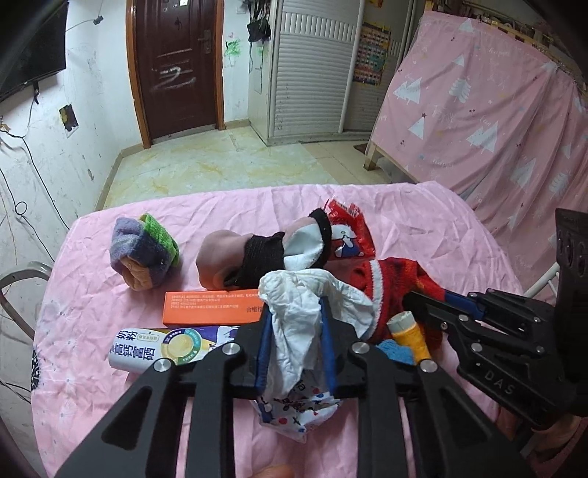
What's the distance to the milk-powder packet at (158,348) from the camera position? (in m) 0.106 m
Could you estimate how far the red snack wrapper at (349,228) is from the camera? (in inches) 7.2 in
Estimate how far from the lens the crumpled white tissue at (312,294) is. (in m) 0.110 m
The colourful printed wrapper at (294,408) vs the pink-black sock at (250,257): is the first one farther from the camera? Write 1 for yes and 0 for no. 0
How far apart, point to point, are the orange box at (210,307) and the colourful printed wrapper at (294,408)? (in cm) 7.9 cm
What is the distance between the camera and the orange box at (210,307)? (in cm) 13.2 cm
